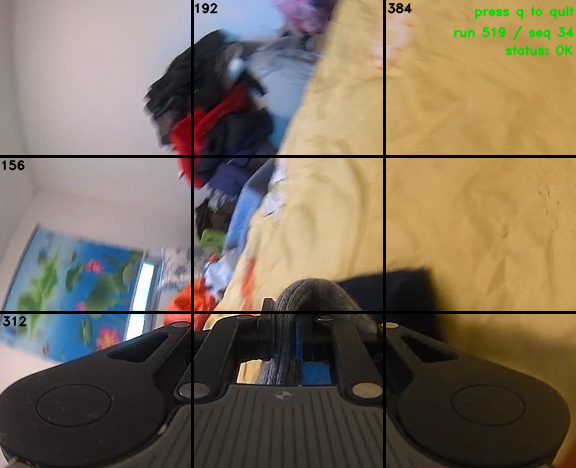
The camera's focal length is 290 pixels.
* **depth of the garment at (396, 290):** 0.17 meters
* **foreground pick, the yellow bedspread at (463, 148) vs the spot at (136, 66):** The yellow bedspread at (463, 148)
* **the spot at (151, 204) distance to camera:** 2.77 meters
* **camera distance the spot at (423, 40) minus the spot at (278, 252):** -0.24 meters
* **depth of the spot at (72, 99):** 1.75 meters
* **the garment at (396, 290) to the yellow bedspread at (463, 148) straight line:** 0.09 meters
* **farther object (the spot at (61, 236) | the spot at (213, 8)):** The spot at (61, 236)
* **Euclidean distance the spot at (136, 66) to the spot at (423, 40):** 2.22 meters
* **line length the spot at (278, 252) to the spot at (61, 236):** 2.89 meters
